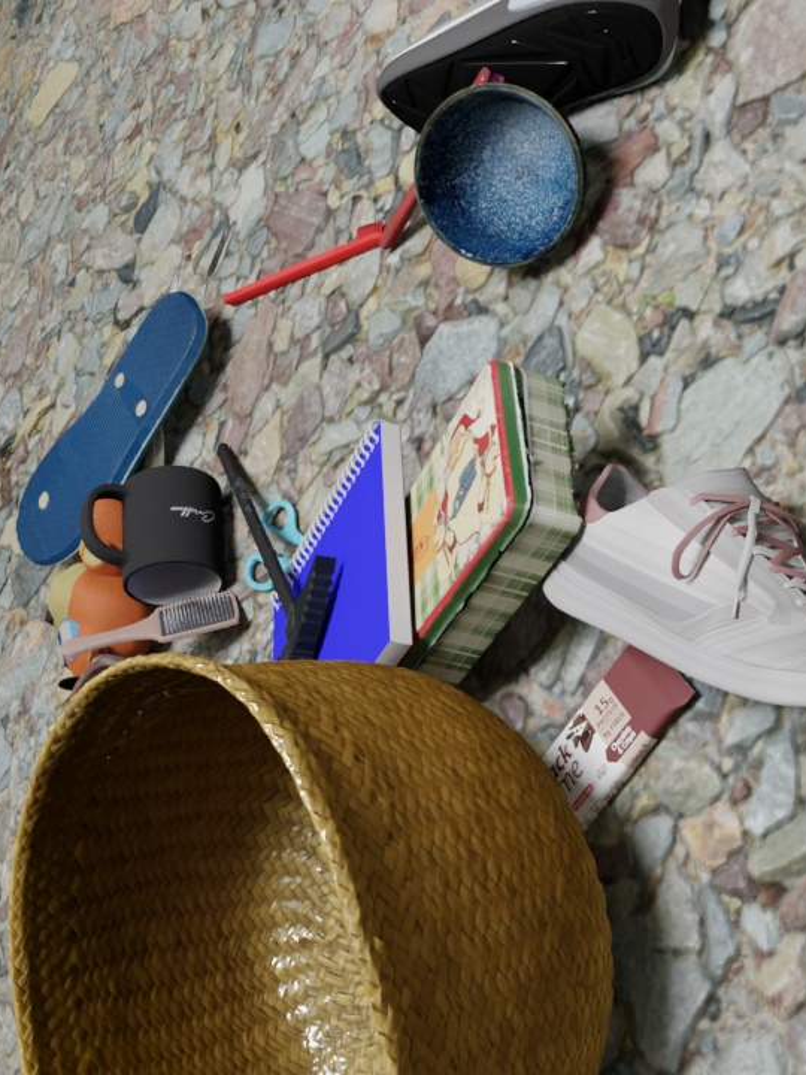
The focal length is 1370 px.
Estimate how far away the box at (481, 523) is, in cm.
78.9
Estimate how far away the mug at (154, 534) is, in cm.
107.1
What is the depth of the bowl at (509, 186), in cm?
88.8
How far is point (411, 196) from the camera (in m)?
0.94
